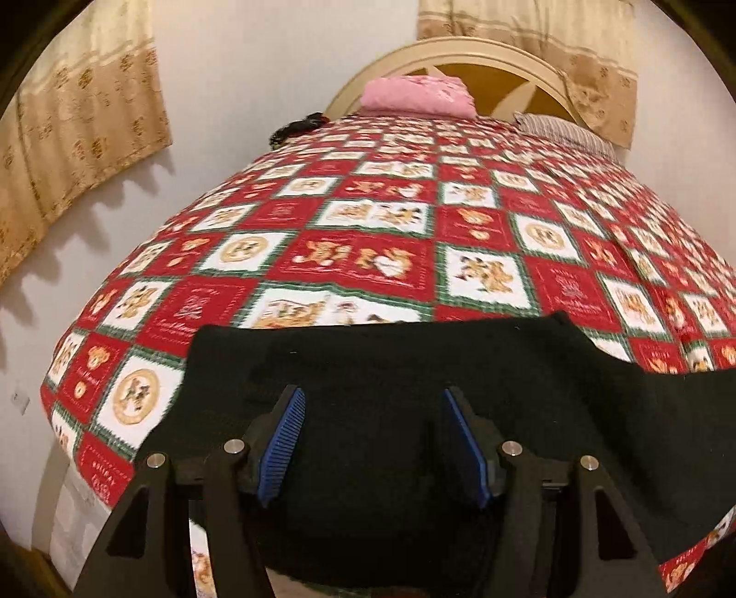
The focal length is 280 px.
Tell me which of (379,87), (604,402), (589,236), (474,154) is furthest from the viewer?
(379,87)

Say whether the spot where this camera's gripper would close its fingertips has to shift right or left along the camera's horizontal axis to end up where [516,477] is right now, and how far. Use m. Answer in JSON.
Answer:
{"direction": "right", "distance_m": 0.037}

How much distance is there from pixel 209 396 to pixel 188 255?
0.22 metres

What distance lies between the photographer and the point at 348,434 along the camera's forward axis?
12.8cm

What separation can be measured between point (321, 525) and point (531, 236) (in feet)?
1.09

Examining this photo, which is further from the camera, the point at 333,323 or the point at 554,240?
the point at 554,240

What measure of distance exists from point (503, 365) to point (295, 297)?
0.537 ft

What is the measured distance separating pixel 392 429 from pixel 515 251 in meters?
0.23

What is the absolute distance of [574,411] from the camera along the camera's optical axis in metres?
0.12

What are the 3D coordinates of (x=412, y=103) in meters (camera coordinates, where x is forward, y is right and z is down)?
(1.036, 0.192, -0.997)

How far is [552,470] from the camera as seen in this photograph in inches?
2.38

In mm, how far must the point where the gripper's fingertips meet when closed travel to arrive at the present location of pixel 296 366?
52

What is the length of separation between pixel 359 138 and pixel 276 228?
0.56m

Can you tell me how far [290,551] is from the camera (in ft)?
0.27

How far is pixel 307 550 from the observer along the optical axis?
0.08m

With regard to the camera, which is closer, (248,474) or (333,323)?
(248,474)

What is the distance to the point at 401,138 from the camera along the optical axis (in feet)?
2.25

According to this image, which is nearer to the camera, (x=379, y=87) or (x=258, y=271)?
(x=258, y=271)

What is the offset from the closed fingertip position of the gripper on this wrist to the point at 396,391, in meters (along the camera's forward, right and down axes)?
(0.016, 0.014, 0.004)

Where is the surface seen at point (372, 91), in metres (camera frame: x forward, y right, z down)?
(1.058, 0.006, -1.100)

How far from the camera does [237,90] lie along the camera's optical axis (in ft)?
3.96

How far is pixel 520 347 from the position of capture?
16.2 centimetres

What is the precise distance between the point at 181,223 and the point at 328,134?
0.63 metres

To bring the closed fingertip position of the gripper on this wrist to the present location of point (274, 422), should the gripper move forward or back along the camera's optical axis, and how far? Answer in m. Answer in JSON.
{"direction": "back", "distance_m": 0.043}

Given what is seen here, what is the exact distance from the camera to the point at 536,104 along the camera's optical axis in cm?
110.4

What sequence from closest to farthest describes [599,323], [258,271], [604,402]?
1. [604,402]
2. [599,323]
3. [258,271]

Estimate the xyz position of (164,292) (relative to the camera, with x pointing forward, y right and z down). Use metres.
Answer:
(0.238, -0.216, -0.026)
